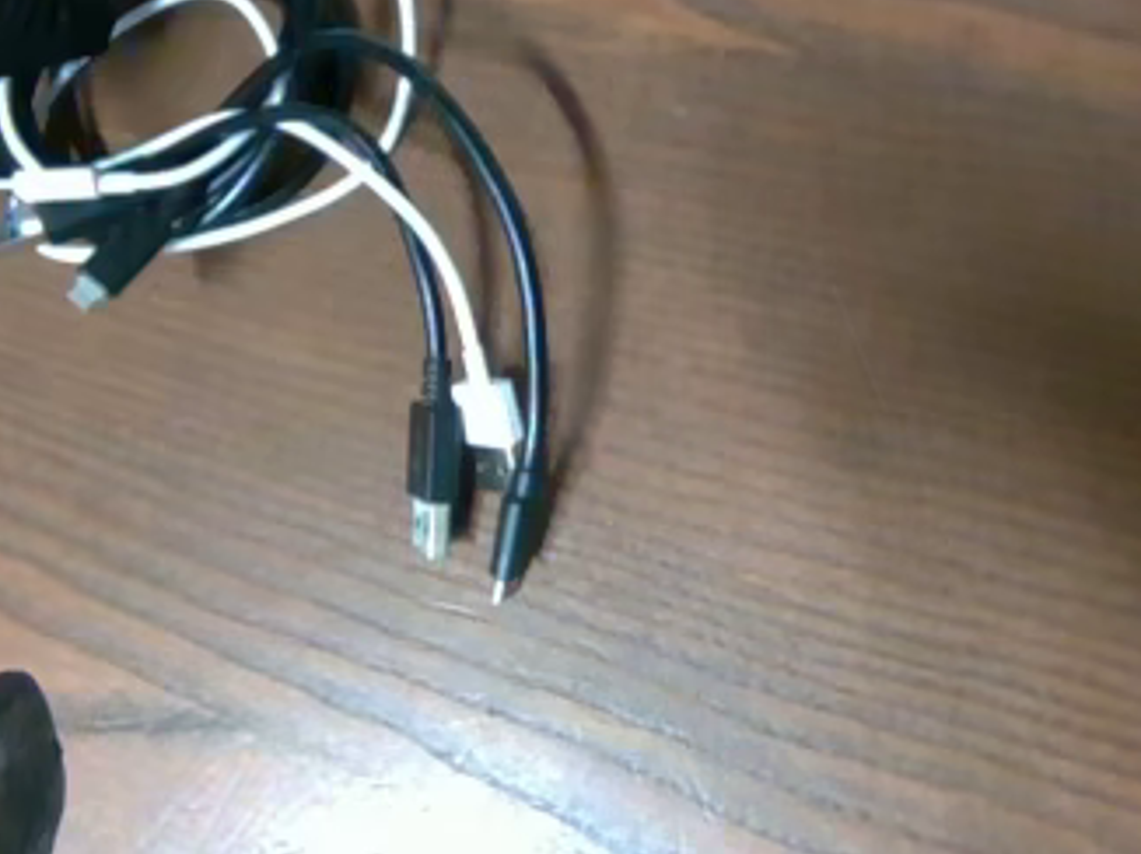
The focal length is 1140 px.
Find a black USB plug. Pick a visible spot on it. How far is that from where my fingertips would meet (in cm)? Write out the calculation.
Where the fingertips would meet: pixel (600, 783), depth ≈ 9.5 cm
Black USB plug: pixel (439, 425), depth ≈ 24.4 cm
Forward = object depth − fingertip depth = 24.4 − 9.5 = 14.9 cm
Right of the fingertips ≈ -3.5 cm
Down from the fingertips ≈ -2.2 cm
Distance = √(forward² + right² + down²) = √(14.9² + (-3.5)² + (-2.2)²) = 15.5 cm
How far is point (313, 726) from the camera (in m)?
0.25
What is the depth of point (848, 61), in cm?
25.6
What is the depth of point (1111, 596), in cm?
22.4
